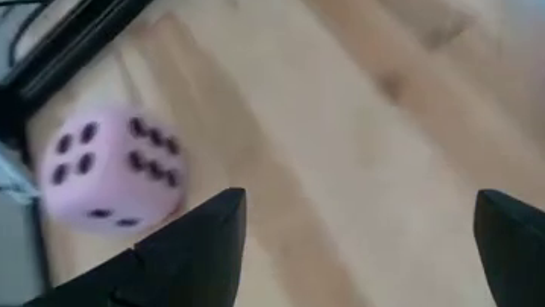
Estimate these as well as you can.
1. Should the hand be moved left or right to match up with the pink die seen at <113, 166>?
left
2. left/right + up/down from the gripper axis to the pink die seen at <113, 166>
0.151 m left, 0.093 m down
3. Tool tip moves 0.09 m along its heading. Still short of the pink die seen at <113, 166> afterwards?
yes
